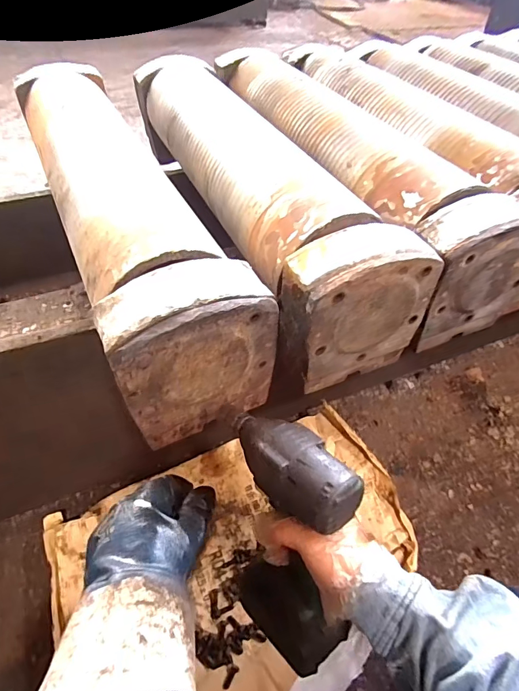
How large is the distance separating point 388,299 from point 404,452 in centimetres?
59.6

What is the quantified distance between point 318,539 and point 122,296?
271mm

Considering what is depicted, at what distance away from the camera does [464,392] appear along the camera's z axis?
3.451ft

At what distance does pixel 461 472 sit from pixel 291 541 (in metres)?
0.688

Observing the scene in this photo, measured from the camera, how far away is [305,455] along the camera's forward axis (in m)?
0.354

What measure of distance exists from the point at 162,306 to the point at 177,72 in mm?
644

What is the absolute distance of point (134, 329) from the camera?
0.347 meters

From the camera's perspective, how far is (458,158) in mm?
616

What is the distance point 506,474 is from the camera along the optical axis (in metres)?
0.907

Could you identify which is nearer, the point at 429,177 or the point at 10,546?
the point at 429,177

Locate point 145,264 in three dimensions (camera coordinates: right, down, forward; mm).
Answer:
(-107, -76, 392)

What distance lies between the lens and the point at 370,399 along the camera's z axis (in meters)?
1.013

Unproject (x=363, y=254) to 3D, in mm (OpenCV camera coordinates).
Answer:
(104, -91, 418)

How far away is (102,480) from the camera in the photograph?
0.825m

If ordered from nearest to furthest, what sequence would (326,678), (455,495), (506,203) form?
1. (506,203)
2. (326,678)
3. (455,495)

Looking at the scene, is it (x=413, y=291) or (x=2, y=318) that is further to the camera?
(x=2, y=318)

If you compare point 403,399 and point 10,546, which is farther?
point 403,399

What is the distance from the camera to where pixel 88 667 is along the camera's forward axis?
26.9 cm

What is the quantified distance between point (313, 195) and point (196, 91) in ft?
1.422

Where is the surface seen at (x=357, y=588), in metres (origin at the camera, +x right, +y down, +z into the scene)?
(0.078, 0.194, 0.334)

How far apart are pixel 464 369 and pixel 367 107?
2.285ft

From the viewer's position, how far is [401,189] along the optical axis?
0.533 meters

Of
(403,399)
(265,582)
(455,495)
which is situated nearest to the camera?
(265,582)
